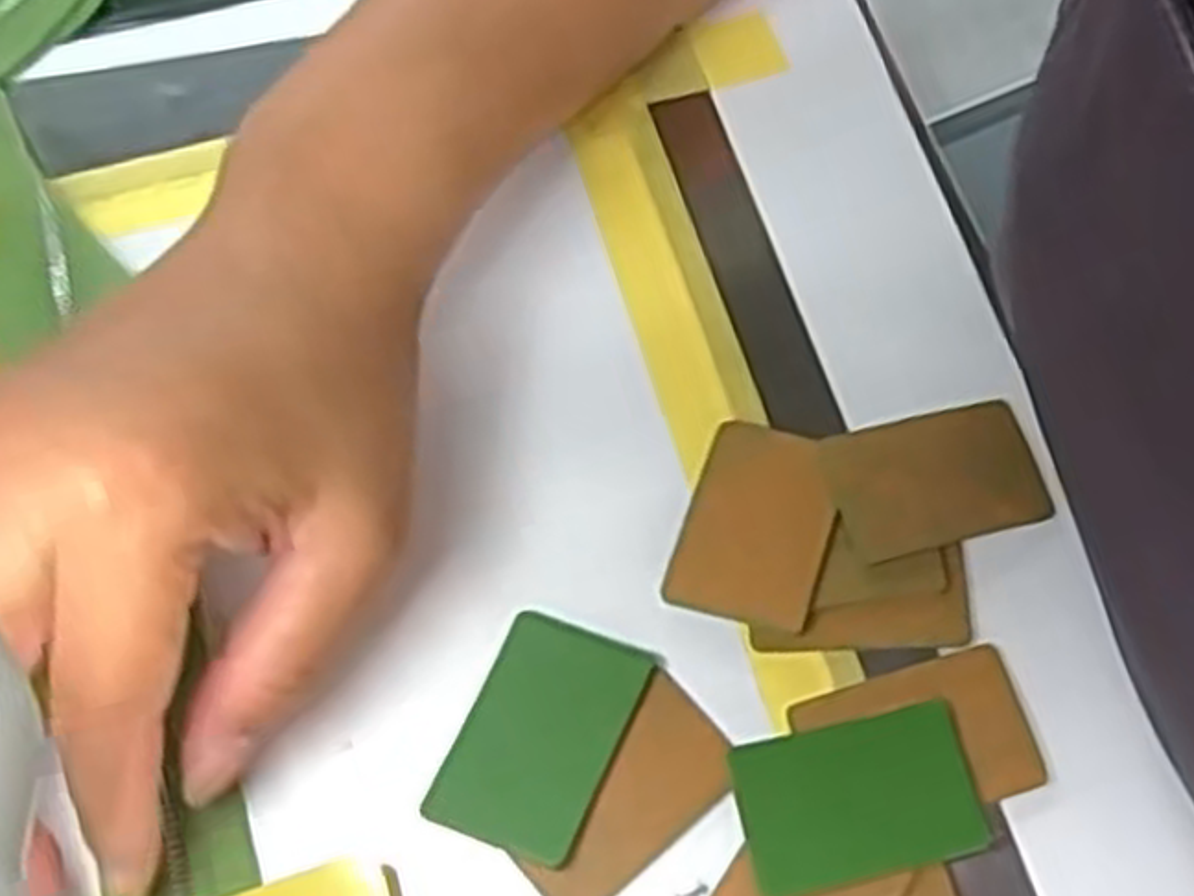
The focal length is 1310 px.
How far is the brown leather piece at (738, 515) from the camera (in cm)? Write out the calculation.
Endpoints: (782, 431), (728, 619)
True size ~ 4.7 cm
Apparent size = sqrt((782 - 728)**2 + (619 - 431)**2) = 196 px
Distance from the camera = focal length * true size / apparent size = 1310 * 4.7 / 196 = 31.4 cm
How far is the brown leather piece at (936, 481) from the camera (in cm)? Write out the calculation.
Endpoints: (835, 505), (1032, 454)
True size ~ 5.0 cm
Apparent size = sqrt((1032 - 835)**2 + (505 - 454)**2) = 203 px
Distance from the camera = focal length * true size / apparent size = 1310 * 5.0 / 203 = 32.3 cm
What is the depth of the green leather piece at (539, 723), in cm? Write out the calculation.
Endpoints: (586, 629), (486, 844)
True size ~ 5.4 cm
Apparent size = sqrt((586 - 486)**2 + (844 - 629)**2) = 237 px
Distance from the camera = focal length * true size / apparent size = 1310 * 5.4 / 237 = 29.8 cm
